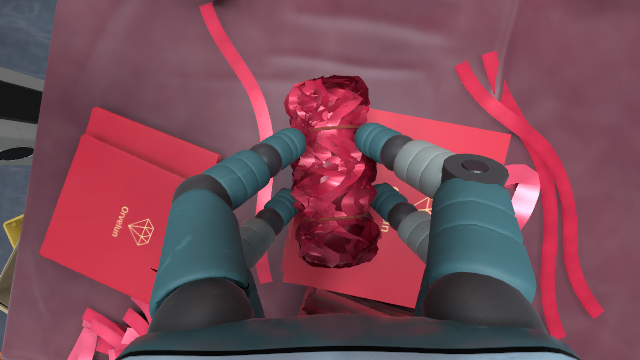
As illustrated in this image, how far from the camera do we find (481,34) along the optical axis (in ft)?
0.802

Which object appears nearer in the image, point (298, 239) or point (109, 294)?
point (298, 239)

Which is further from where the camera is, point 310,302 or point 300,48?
point 300,48

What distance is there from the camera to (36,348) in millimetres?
285

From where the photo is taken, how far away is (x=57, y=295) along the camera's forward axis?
11.01 inches

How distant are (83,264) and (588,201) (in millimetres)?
563

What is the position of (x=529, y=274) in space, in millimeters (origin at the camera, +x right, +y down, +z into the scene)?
(40, 18, 44)

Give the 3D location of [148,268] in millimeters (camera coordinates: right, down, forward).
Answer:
(-193, 100, 261)

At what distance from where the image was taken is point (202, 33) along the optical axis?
257 mm

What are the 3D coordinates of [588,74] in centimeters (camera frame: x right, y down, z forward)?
(28.1, -11.1, 24.2)

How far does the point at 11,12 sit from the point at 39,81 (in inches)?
34.74

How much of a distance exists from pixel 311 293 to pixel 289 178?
4.83 inches

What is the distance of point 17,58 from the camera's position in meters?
1.029

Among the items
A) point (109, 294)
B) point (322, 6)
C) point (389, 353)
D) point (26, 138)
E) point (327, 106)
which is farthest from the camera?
point (26, 138)

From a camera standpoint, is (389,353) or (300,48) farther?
(300,48)

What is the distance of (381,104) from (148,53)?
26.7 cm

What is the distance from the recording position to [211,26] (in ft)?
0.834

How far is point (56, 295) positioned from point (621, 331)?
0.652 m

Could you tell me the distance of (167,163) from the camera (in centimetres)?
25.9

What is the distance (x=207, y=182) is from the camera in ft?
0.249

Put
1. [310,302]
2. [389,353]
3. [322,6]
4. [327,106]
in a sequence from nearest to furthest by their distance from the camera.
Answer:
1. [389,353]
2. [327,106]
3. [310,302]
4. [322,6]

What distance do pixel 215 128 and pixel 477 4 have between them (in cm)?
31.1

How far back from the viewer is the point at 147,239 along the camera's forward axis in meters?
0.259
